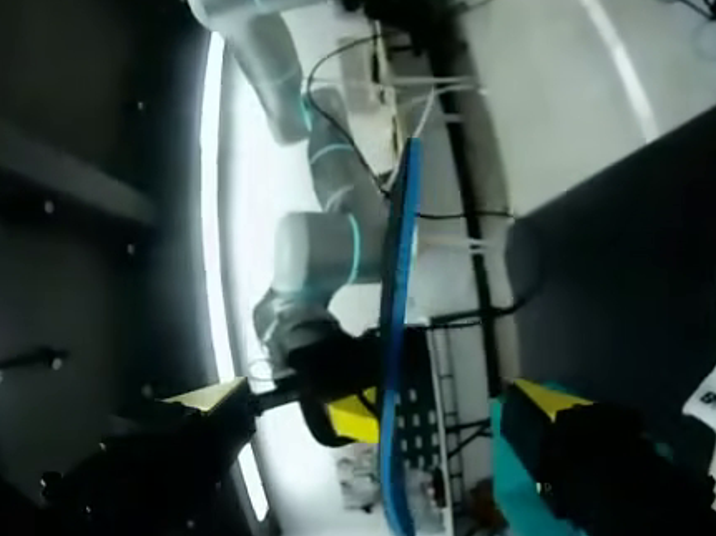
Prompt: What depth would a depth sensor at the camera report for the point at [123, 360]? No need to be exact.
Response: 2.4 metres.

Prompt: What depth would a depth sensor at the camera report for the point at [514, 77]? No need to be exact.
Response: 1.9 metres.

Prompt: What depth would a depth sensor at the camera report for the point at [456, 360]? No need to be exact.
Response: 3.1 metres.

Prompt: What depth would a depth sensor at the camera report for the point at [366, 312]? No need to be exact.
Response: 3.1 metres.

